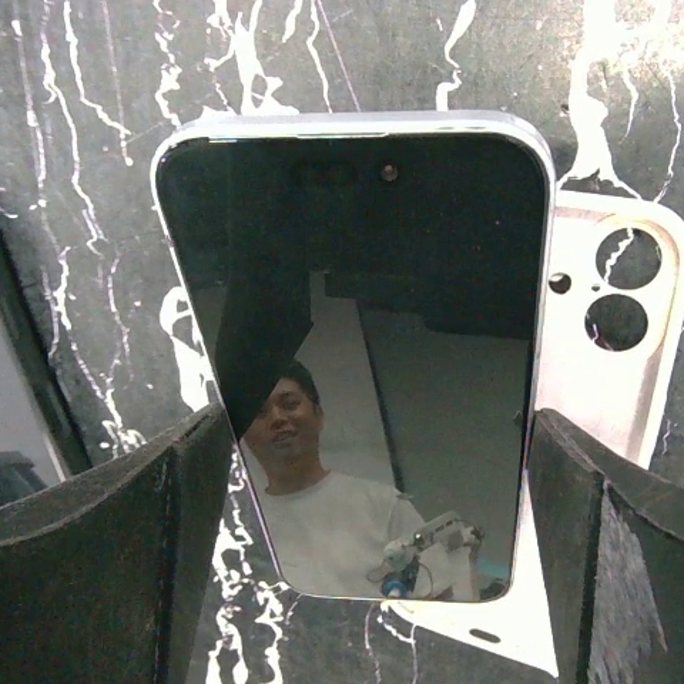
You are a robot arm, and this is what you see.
The estimated width of the phone near (359, 221) is 3in.
Along the camera's viewing axis, the phone near (359, 221) is 4in out.
